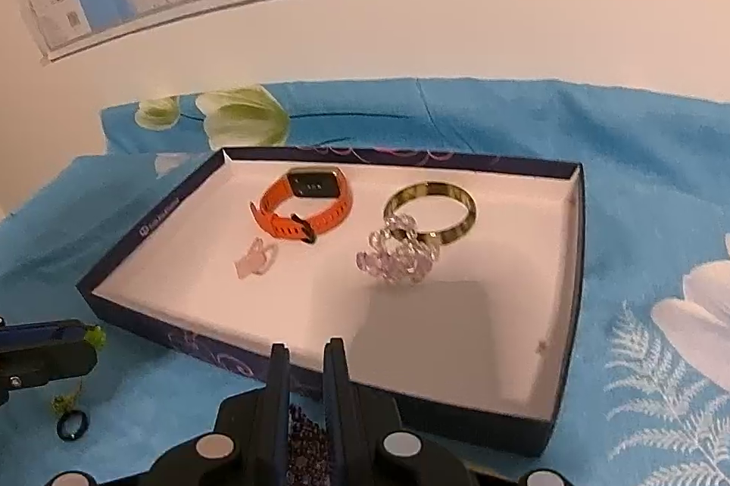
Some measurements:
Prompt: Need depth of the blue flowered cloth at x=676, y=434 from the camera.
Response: 14.0 centimeters

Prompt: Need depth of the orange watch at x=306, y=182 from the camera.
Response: 34.6 centimeters

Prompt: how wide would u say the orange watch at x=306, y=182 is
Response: 6.9 centimeters

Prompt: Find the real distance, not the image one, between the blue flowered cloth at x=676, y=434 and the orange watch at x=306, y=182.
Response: 29.1 centimeters

